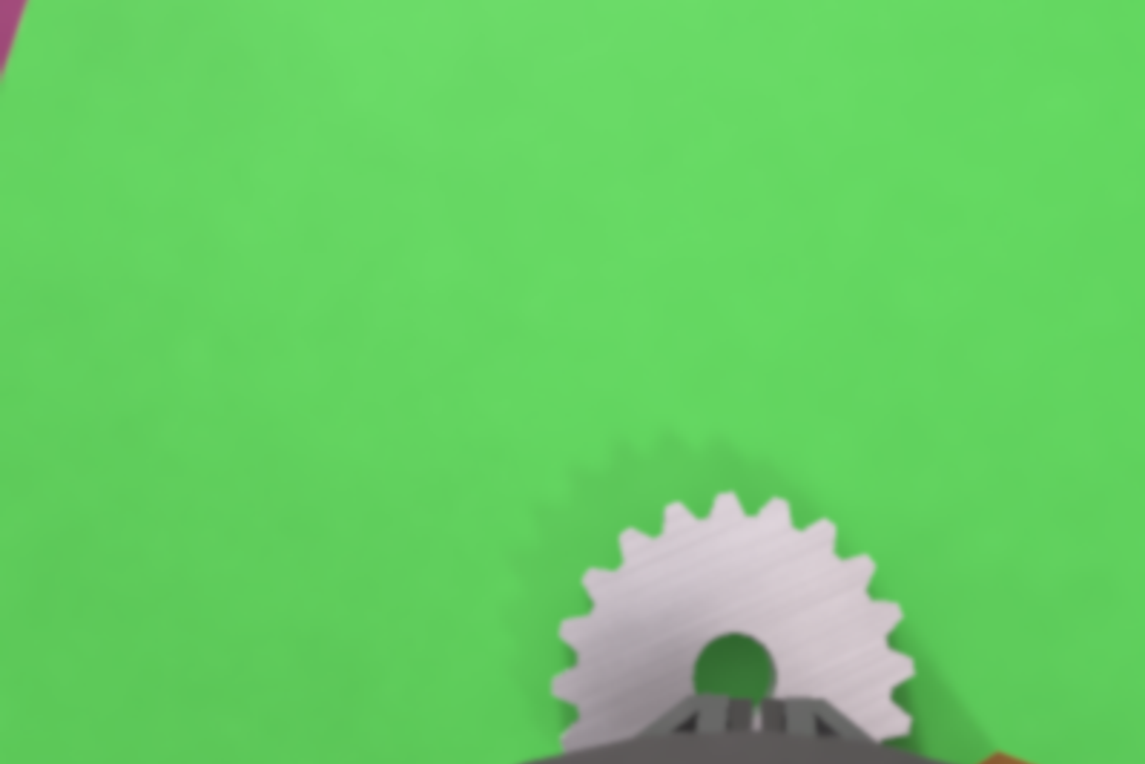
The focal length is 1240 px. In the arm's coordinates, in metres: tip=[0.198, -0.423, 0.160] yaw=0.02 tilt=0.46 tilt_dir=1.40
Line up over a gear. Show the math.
Gear: pixel (718, 595)
Going straight down, the gripper lands at: (708, 675)
Gap right in the picture ≈ 0.000 m
Gap up in the picture ≈ 0.012 m
Picture right, in the arm's axes = (cos(yaw), sin(yaw)) = (cos(0.02), sin(0.02)) = (1.000, 0.020)
Picture up, in the arm's axes = (-sin(yaw), cos(yaw)) = (-0.020, 1.000)
Move = gap right · picture right + gap up · picture up = 0.000 · (1.000, 0.020) + 0.012 · (-0.020, 1.000) = (0.000, 0.012) m
Target = tip + move = (0.198, -0.423) + (0.000, 0.012) = (0.198, -0.411) m
Distance to move = √(0.000² + 0.012²) = 0.012 m
Lined up already (within 0.02 m)? 0.012 < 0.02, so yes
